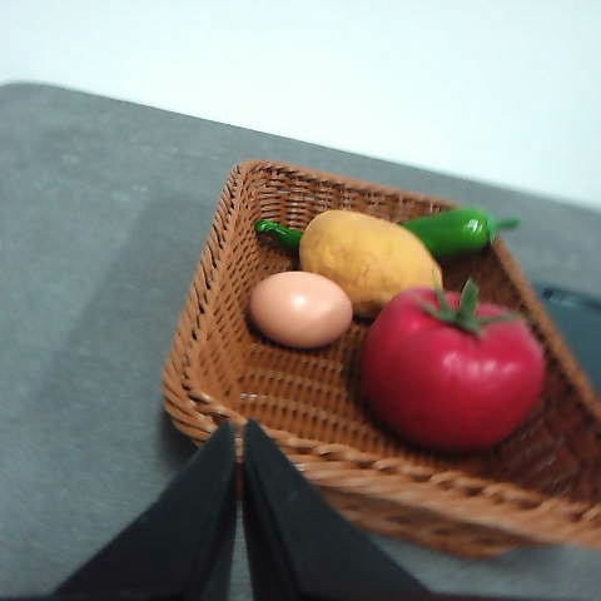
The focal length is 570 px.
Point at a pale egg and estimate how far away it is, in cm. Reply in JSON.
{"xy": [301, 311], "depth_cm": 30.7}
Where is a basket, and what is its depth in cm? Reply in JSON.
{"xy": [242, 388], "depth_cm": 29.2}
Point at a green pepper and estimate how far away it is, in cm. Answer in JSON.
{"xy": [453, 231], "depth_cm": 38.4}
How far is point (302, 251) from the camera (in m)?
0.359
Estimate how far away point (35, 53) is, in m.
0.664
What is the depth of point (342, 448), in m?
0.200
